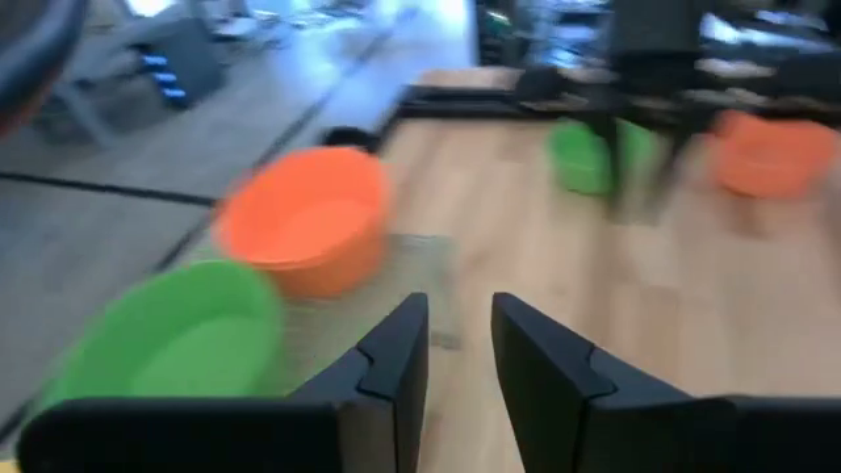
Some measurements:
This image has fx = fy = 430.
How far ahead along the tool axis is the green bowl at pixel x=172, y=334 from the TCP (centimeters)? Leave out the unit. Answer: 13
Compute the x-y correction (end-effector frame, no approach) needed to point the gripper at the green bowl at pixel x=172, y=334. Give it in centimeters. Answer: 17 left, 9 down
